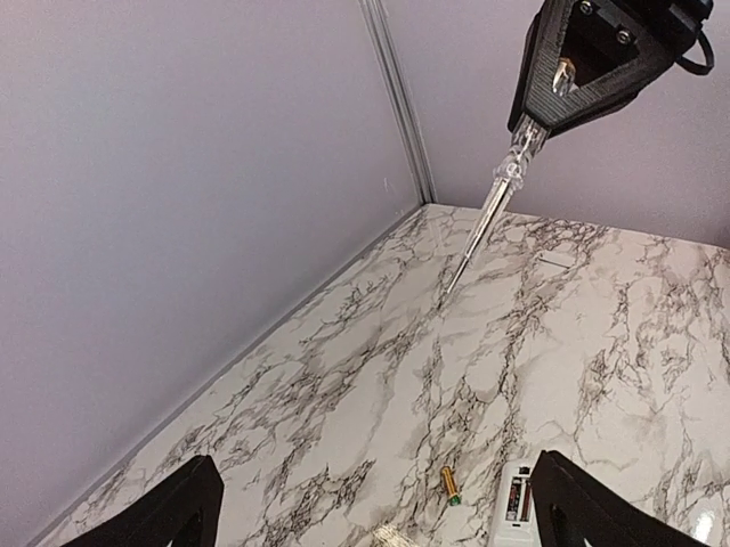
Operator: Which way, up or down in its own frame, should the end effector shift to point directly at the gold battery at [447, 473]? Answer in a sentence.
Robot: To aim directly at the gold battery at [447, 473], the end effector must shift, in its own frame, down.
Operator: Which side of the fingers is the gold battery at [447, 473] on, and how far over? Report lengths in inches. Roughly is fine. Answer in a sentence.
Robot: The horizontal offset in the image from the tool tip to the gold battery at [447, 473] is 3 inches right.
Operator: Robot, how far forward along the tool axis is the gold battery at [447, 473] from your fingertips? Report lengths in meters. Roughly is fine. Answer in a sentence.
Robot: The remaining forward travel before the fingers are even with the gold battery at [447, 473] is 0.18 meters.
